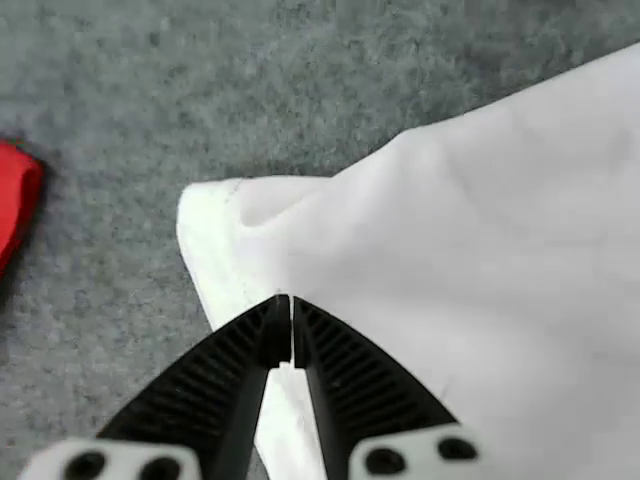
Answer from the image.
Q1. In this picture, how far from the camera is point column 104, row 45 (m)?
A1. approx. 0.157 m

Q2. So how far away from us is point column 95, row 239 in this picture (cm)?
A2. approx. 16.2 cm

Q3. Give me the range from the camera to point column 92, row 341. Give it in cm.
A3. approx. 16.6 cm

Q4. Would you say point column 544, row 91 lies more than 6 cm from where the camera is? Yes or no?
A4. yes

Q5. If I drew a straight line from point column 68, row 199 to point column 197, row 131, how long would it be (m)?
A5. approx. 0.052 m

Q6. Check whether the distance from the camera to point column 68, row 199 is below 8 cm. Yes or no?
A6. no

